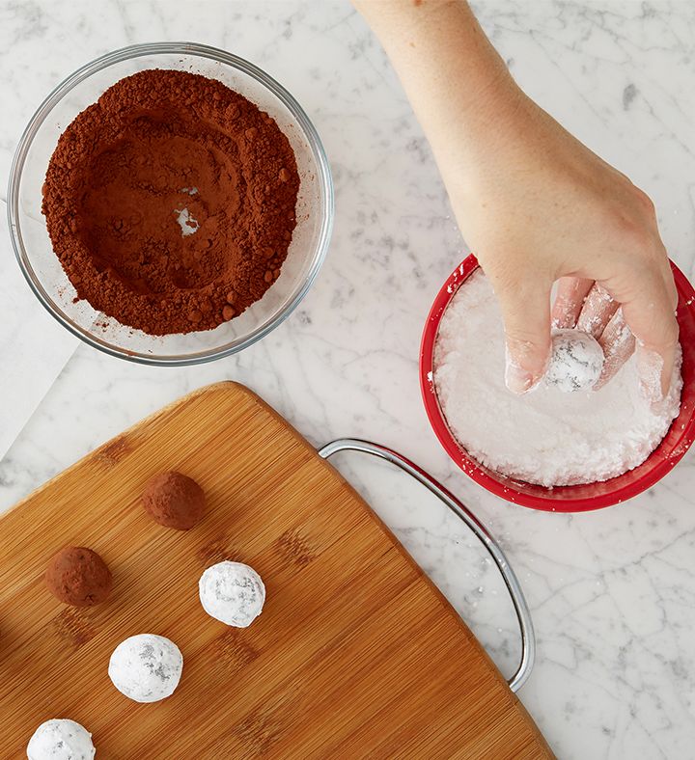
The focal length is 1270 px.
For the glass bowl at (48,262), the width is 148 mm.
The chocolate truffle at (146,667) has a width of 33 mm.
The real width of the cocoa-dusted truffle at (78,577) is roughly 30 mm.
